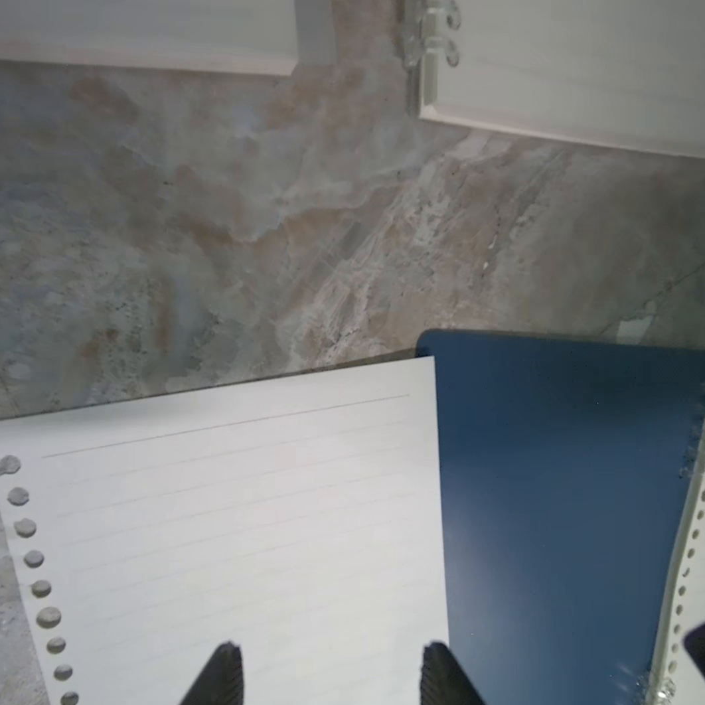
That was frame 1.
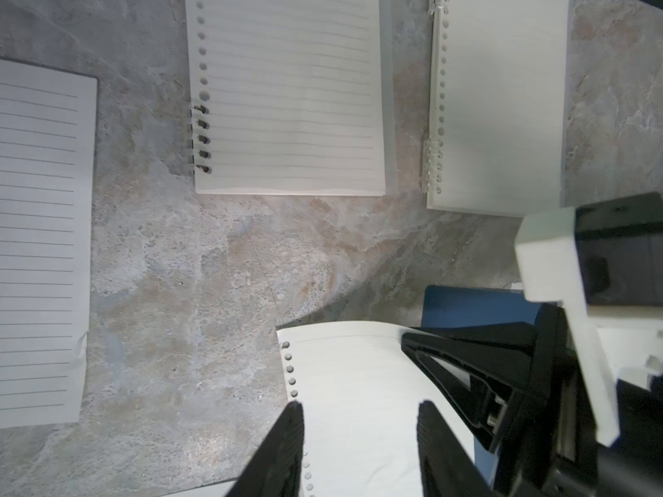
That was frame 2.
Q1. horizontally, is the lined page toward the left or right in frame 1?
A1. left

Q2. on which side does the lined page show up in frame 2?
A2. left

